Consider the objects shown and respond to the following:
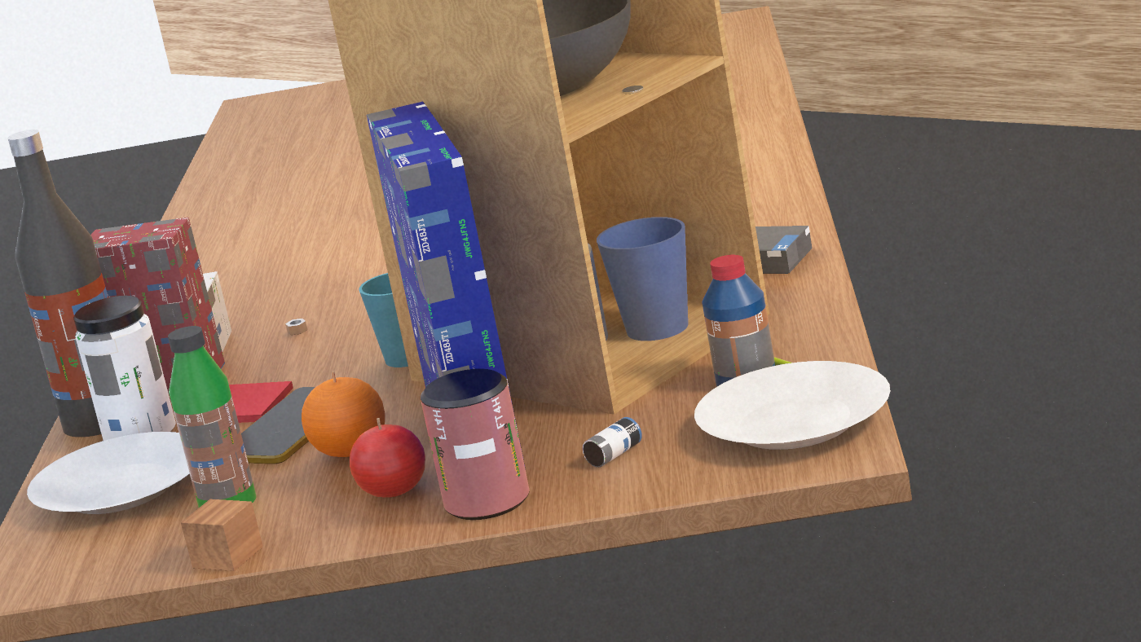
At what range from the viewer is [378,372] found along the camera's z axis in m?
2.384

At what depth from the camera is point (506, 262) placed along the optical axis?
2195mm

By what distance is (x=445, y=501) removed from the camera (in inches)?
80.02

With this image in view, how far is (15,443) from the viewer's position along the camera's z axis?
4891mm

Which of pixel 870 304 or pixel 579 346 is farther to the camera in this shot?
pixel 870 304

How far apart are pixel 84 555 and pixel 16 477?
2.702 metres

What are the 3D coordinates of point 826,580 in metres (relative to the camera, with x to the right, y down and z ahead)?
(0.396, 0.401, 3.721)

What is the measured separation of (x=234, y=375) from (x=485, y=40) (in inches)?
20.95

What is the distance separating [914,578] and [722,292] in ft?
5.351

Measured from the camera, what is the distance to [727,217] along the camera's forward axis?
7.613ft

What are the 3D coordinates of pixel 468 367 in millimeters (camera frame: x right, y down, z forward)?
(-87, 40, 2055)

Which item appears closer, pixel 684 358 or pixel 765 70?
pixel 684 358

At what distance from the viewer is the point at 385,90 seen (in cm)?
221.1

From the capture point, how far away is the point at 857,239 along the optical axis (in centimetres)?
512.3

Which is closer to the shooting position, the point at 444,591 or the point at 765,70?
the point at 765,70

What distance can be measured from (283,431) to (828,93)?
3.912 metres

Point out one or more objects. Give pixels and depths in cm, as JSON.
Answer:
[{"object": "bottle", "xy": [207, 421], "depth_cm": 209.5}]

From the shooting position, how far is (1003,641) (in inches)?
135.95
